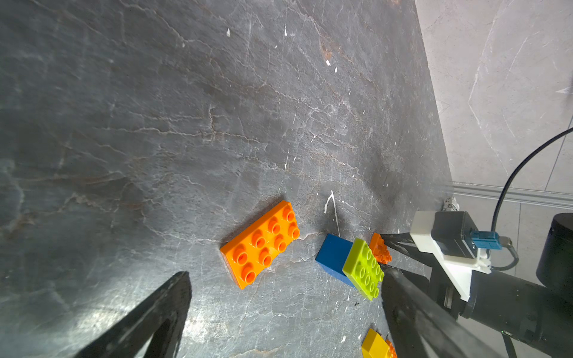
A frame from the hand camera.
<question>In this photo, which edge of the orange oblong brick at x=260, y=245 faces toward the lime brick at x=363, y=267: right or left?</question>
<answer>right</answer>
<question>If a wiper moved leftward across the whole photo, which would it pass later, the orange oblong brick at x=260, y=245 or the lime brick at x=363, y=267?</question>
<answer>the orange oblong brick</answer>
